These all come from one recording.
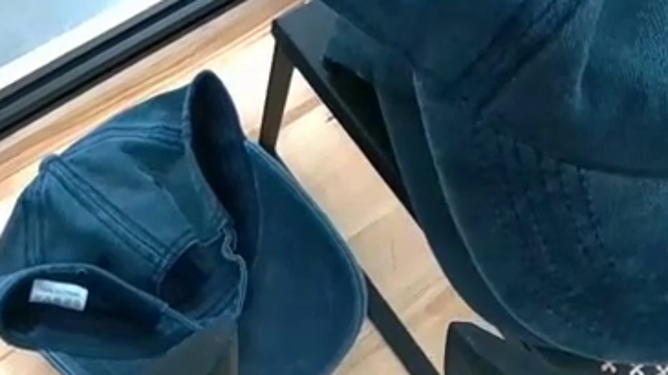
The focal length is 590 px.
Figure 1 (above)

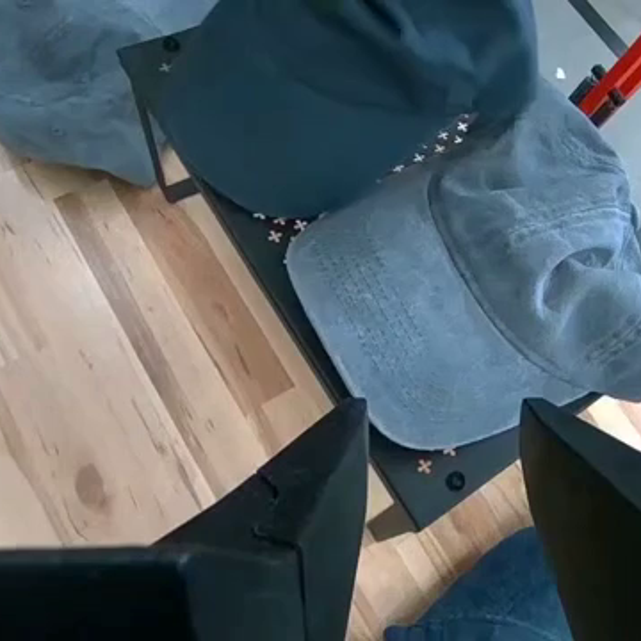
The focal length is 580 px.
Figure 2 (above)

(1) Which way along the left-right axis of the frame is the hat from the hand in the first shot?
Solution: left
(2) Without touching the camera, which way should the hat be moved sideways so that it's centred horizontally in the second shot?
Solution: left
